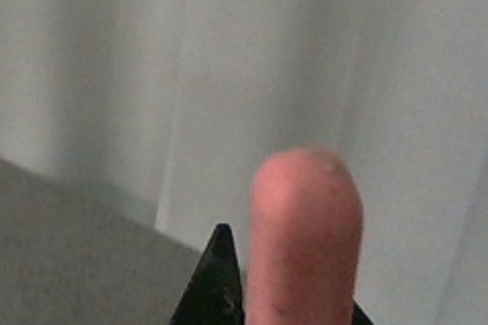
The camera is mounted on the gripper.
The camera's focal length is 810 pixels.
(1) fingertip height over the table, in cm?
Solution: 37.8
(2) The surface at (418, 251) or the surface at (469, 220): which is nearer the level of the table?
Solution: surface at (418, 251)
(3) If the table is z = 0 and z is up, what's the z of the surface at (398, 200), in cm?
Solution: 11.3
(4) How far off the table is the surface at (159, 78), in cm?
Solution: 12.2
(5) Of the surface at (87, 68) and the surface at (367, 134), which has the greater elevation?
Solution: surface at (367, 134)
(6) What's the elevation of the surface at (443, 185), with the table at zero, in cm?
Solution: 14.3
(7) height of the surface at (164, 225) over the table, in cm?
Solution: 0.0
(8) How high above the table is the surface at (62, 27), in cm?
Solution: 14.3
